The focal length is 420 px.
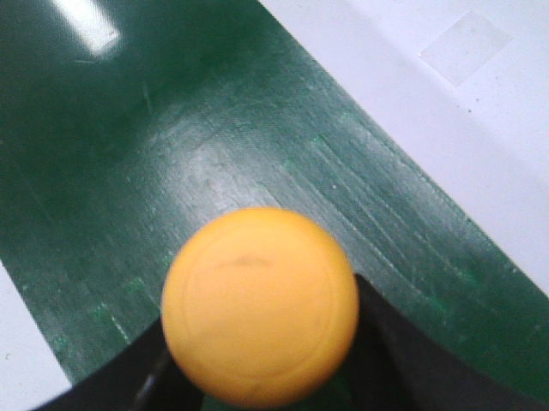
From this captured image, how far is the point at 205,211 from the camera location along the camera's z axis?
162mm

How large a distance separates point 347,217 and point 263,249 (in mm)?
84

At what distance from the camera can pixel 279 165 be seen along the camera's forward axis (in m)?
0.164

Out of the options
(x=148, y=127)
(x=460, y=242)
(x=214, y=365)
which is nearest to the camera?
(x=214, y=365)

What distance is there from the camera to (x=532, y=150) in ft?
0.765

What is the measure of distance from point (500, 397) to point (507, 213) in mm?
187

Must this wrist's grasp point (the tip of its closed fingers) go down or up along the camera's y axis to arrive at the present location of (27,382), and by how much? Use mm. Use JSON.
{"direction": "down", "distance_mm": 64}

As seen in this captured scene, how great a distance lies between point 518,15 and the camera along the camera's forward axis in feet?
0.844

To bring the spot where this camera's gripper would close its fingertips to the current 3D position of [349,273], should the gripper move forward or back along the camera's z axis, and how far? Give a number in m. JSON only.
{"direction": "back", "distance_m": 0.034}

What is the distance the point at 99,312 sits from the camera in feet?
0.505

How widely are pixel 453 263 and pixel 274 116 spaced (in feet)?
0.283

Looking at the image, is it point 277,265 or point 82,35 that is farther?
point 82,35

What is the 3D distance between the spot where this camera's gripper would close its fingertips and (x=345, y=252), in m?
0.045

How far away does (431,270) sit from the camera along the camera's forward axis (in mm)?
149

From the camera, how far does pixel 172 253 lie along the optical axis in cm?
15.8

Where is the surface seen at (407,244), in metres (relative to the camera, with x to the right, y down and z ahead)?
(0.048, 0.018, 0.152)

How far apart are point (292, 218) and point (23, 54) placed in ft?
0.551

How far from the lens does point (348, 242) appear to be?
154mm

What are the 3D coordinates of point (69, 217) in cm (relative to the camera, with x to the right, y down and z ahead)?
(-7.8, 0.8, 16.5)

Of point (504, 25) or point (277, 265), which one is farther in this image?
point (504, 25)

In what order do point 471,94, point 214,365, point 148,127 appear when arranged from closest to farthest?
point 214,365 < point 148,127 < point 471,94

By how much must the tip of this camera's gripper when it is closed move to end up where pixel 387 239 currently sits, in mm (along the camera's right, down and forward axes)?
(39, -16, 37)

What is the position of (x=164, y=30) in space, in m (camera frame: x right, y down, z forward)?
(-0.047, -0.072, 0.186)

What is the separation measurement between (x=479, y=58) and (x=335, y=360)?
0.235 metres

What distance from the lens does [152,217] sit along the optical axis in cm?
16.3

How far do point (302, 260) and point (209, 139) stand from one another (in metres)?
0.103

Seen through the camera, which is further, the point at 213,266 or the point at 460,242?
the point at 460,242
